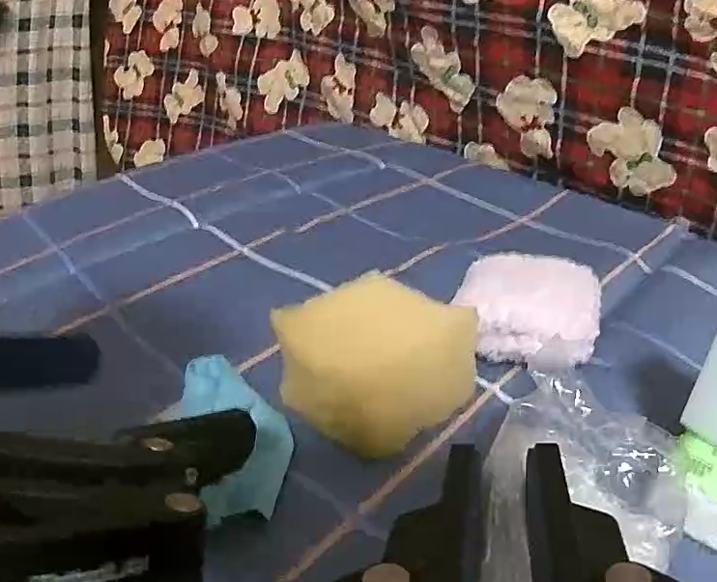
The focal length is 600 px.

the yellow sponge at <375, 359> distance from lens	21 centimetres
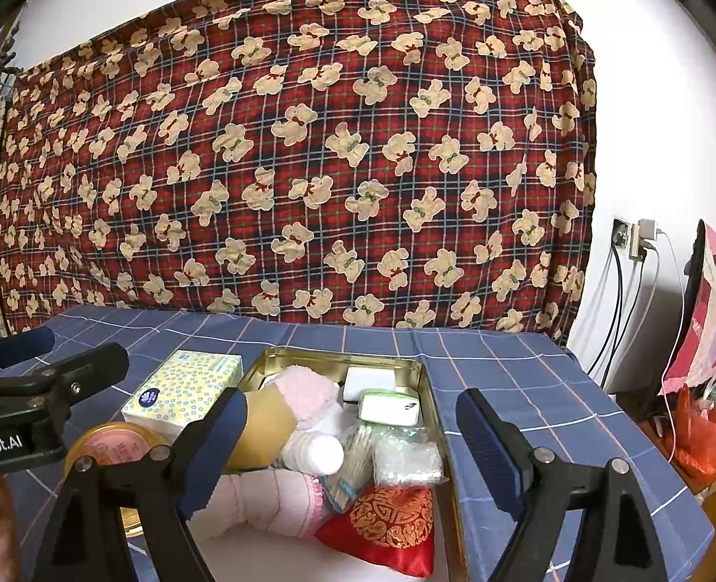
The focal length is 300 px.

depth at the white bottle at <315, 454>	19 centimetres
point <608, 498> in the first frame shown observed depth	13 centimetres
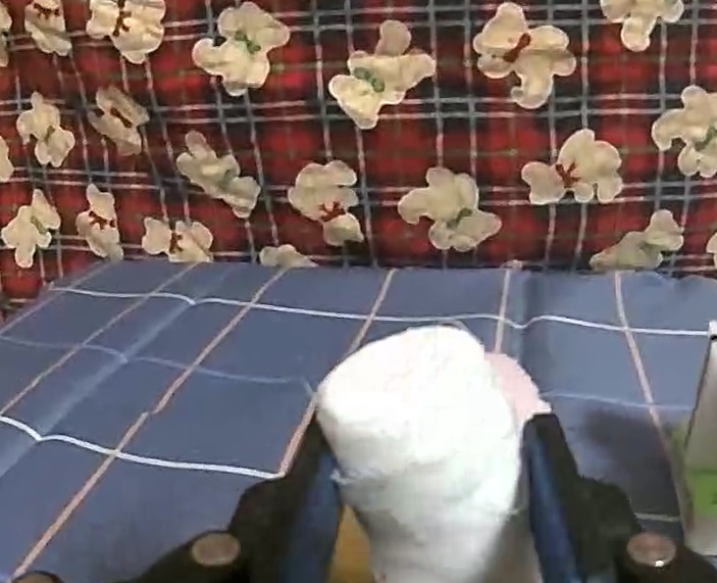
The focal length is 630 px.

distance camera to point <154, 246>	56 centimetres
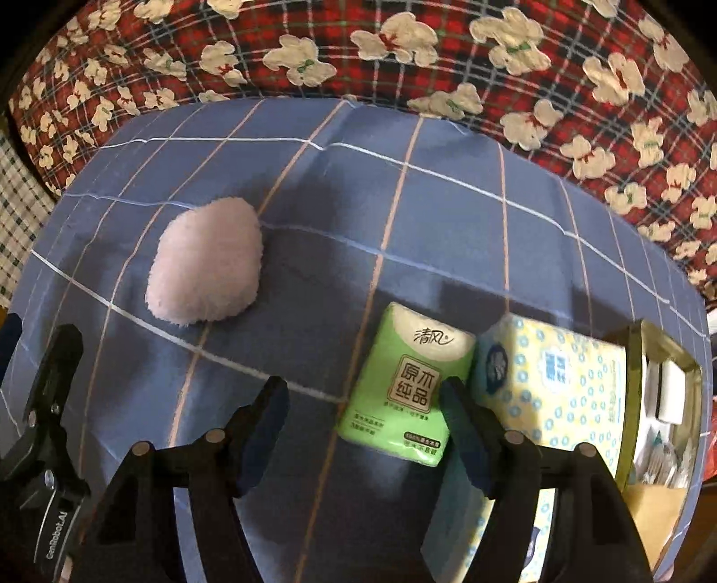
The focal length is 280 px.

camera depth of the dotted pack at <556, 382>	9 centimetres
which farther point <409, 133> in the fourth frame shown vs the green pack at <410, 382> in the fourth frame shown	point <409, 133> in the fourth frame shown
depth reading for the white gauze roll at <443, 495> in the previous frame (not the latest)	10 centimetres
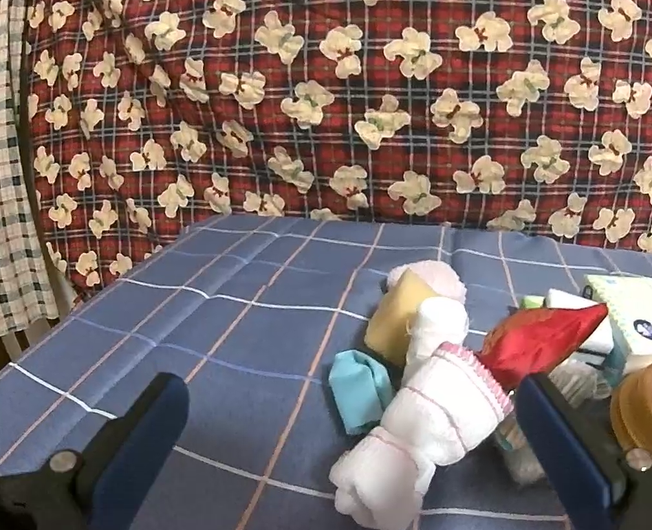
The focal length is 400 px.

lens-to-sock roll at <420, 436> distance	17 centimetres
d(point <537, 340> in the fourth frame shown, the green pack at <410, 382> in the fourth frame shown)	6 centimetres
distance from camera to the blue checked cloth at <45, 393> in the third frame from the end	33 centimetres
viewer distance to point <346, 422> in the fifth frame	23 centimetres
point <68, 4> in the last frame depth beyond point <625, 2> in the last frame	21 centimetres
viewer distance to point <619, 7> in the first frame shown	37 centimetres
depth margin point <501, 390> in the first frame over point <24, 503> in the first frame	17 centimetres
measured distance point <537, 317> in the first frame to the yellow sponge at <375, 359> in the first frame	8 centimetres
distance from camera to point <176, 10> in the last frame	51 centimetres
